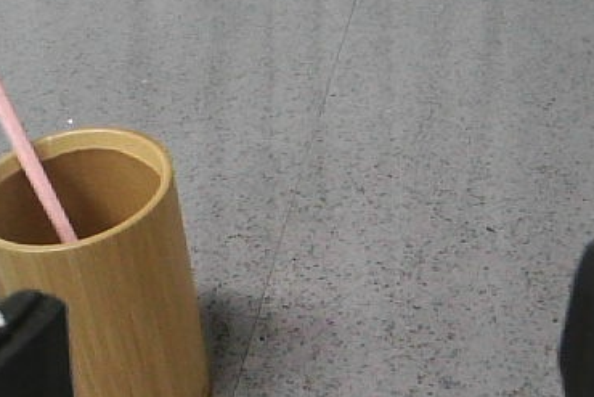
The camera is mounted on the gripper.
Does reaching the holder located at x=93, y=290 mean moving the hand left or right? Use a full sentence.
In the photo, the holder is found to the left of the gripper.
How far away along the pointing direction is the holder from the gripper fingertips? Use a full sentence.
The approach-axis offset between the TCP and the holder is 0.160 metres.
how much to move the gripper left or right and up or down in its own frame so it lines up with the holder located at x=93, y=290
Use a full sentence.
In the gripper's own frame, pointing the fingers straight at the holder located at x=93, y=290 calls for a shift of 0.080 metres to the left and 0.093 metres down.
